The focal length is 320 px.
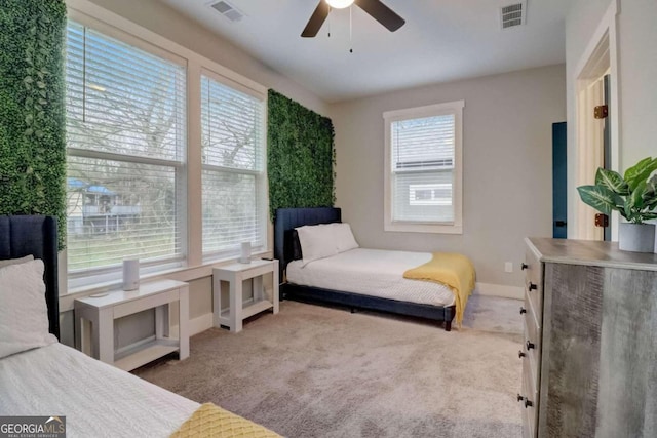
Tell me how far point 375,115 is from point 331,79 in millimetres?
983

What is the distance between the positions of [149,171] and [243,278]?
126 cm

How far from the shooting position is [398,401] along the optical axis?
1918mm

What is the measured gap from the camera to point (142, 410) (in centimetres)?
104

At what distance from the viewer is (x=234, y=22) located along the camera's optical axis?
288 cm

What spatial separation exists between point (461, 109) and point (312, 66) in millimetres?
2071

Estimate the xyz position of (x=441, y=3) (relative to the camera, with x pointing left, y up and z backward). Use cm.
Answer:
(-94, 179, -261)

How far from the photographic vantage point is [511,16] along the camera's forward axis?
9.24 feet

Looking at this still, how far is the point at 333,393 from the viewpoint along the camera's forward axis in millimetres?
2000

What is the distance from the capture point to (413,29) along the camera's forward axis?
2988 millimetres

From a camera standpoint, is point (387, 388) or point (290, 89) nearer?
point (387, 388)

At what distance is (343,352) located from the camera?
2.58 m

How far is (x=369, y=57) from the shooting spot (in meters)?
3.58

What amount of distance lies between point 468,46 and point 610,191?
9.26 ft

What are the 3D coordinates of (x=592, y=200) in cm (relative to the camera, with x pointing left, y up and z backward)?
(-100, 7, -120)

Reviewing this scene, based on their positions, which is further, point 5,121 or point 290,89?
point 290,89

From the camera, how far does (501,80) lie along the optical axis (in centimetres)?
405

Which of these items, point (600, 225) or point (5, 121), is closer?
point (5, 121)

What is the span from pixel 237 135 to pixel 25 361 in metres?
2.60

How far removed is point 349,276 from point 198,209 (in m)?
1.70

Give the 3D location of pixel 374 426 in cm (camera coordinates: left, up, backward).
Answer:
(-25, -112, -170)

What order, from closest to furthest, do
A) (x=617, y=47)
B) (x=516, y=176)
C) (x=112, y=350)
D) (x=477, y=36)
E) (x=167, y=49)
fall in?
(x=617, y=47) → (x=112, y=350) → (x=167, y=49) → (x=477, y=36) → (x=516, y=176)

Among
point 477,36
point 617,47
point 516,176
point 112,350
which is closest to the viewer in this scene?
point 617,47
